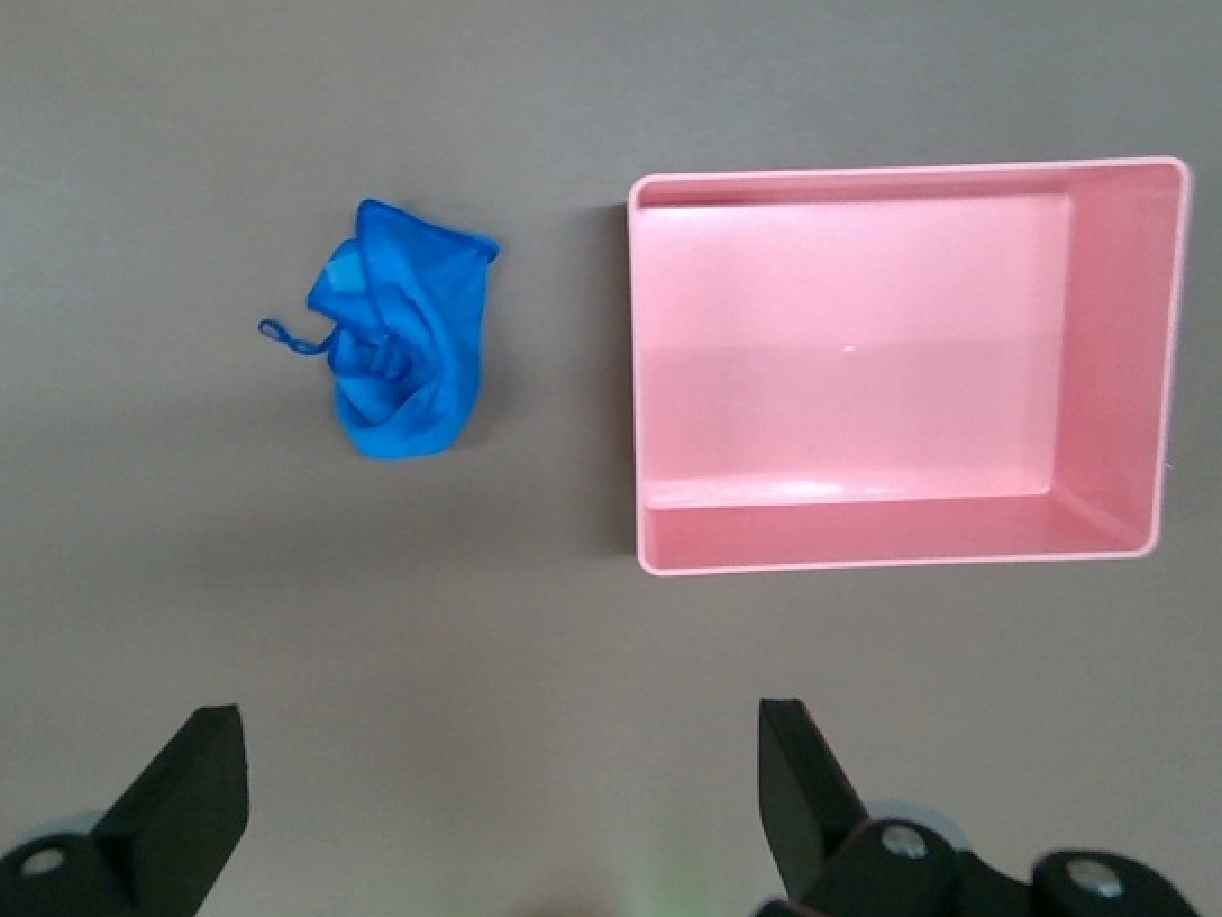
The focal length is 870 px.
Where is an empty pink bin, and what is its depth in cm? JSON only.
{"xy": [904, 365], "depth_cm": 61.1}
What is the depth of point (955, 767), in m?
0.668
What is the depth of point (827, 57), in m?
0.573
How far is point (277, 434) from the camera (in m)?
0.627
